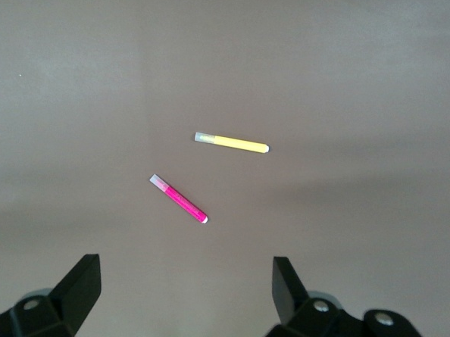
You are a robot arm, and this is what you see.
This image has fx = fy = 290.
To approach the yellow pen at (232, 143) from its side facing toward the gripper, should you come in from the right or left, in the camera's view?
[1] right [2] left
2
If y increases upward from the bottom of the image, is the y of the yellow pen at (232, 143) minus the y of the magenta pen at (179, 199) negative or positive?
[1] positive [2] negative
1
